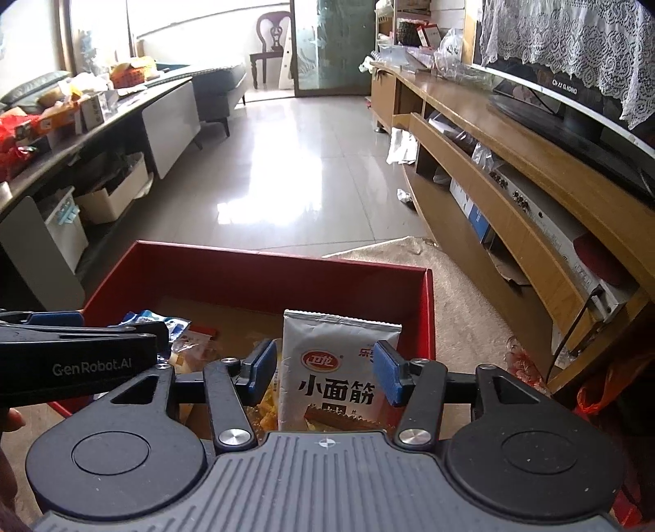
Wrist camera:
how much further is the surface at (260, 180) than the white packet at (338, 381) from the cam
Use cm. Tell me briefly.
Roughly 87.8 centimeters.
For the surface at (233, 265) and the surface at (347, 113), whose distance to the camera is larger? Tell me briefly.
It would be the surface at (347, 113).
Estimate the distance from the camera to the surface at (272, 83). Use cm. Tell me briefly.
I'd say 260.9 centimeters.
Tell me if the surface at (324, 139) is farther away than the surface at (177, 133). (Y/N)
Y
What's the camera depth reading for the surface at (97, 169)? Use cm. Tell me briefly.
About 64.9 centimeters from the camera.
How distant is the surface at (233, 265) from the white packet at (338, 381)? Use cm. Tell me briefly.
It's about 13.4 centimeters.
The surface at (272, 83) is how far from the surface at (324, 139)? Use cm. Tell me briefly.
Looks like 189.8 centimeters.
